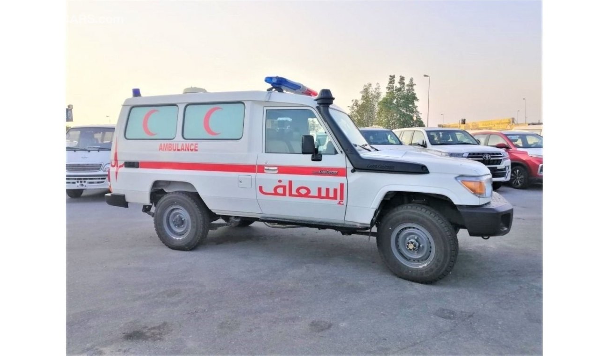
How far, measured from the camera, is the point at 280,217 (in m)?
4.86

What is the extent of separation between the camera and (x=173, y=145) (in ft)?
17.3

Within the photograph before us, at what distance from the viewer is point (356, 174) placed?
4.37m

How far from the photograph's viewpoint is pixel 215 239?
236 inches

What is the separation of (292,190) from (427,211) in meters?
1.61

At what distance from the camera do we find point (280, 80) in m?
5.06

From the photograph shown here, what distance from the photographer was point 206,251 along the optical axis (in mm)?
5376

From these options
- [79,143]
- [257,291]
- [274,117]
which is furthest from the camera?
[79,143]

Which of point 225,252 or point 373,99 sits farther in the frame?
point 373,99

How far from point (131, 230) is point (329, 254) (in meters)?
3.74

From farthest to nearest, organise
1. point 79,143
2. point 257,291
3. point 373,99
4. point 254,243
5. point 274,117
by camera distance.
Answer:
1. point 373,99
2. point 79,143
3. point 254,243
4. point 274,117
5. point 257,291

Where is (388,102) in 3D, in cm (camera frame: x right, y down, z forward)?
(311, -278, 1379)

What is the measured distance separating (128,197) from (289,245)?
255 cm

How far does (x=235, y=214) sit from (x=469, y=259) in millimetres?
3193

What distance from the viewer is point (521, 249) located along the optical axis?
5373mm

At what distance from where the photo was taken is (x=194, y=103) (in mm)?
5237

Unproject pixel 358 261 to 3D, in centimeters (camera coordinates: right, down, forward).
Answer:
(72, 109, 493)

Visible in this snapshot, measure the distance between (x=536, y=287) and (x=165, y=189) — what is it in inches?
193

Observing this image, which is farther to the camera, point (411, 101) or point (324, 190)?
point (411, 101)

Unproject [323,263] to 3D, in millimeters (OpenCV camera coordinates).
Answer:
(240, 1105, 4841)

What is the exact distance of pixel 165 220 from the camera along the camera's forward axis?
5.50 meters

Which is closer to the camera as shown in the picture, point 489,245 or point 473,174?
point 473,174

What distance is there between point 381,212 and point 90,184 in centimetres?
813
